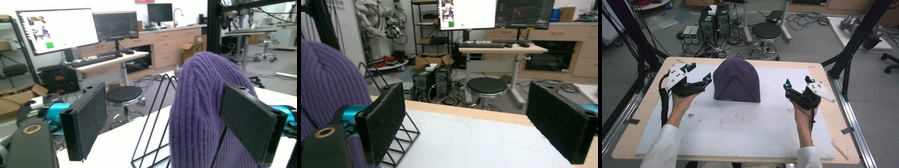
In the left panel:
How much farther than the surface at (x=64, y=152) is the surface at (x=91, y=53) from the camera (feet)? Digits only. 6.6
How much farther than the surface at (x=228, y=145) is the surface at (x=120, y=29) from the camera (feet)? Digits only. 5.4
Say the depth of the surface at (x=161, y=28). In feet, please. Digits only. 10.6
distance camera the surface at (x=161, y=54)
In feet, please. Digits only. 10.0
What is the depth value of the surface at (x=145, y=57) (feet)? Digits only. 9.7
